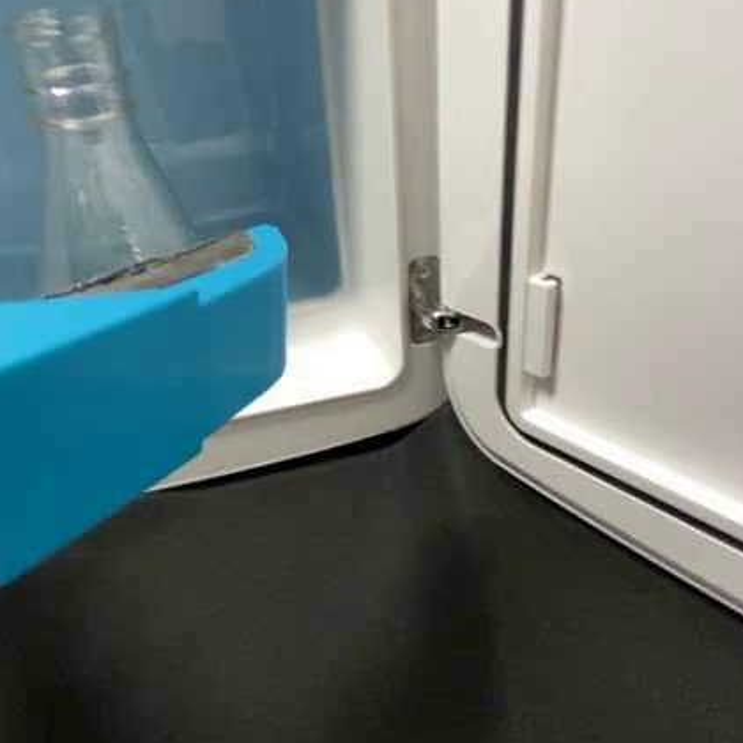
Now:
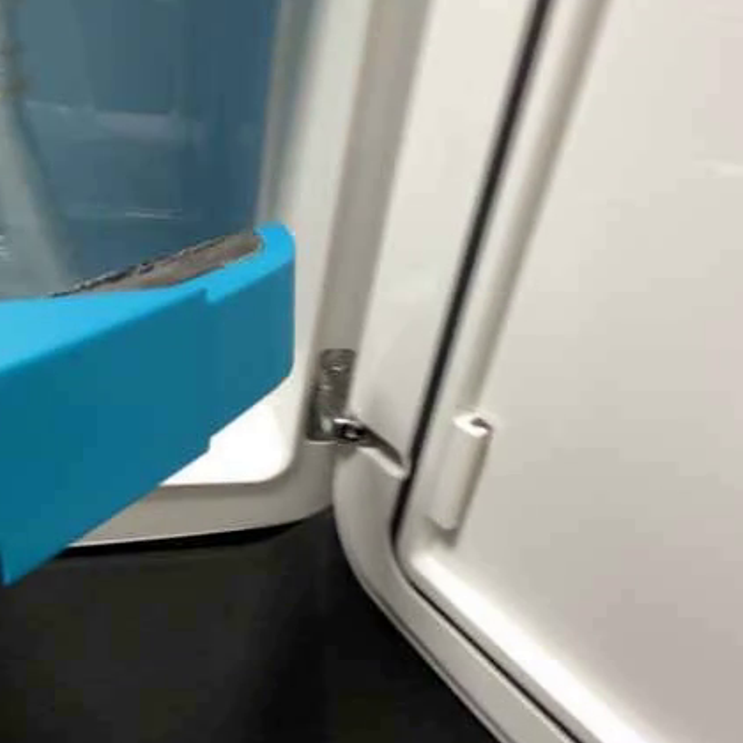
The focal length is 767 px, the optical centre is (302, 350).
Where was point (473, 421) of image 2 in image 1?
[543, 277]
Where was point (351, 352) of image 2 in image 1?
[434, 258]
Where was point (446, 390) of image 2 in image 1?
[516, 260]
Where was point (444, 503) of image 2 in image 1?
[536, 355]
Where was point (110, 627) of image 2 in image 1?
[285, 521]
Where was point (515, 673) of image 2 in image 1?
[626, 478]
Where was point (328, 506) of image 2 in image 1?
[445, 399]
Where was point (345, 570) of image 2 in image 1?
[470, 449]
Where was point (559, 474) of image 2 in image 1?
[624, 299]
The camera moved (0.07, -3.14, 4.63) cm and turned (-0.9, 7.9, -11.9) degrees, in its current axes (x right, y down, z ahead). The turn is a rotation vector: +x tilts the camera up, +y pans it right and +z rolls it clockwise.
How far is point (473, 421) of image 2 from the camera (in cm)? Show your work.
Match in image 1: (543, 277)
Lens distortion: small
With the camera's turn undone = (543, 277) rotated by (0.9, -7.9, 11.9) degrees = (442, 306)
Disparity in y = 306 - 421 = -115 px
Pixels from centre = 306 - 350 = -44 px
Depth = (focal length · move down - pixels from centre · move ahead) / disparity = (767 · (-3.14) - (-44) · 4.63) / (-115) = (-2408.38 - (-203.72)) / (-115) = -2204.66 / (-115) = 19.2 cm
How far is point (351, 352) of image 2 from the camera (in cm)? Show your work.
Match in image 1: (434, 258)
Lens distortion: small
With the camera's turn undone = (434, 258) rotated by (0.9, -7.9, 11.9) degrees = (345, 265)
Disparity in y = 265 - 352 = -87 px
Pixels from centre = 265 - 350 = -85 px
Depth = (focal length · move down - pixels from centre · move ahead) / disparity = (767 · (-3.14) - (-85) · 4.63) / (-87) = (-2408.38 - (-393.55)) / (-87) = -2014.83 / (-87) = 23.2 cm
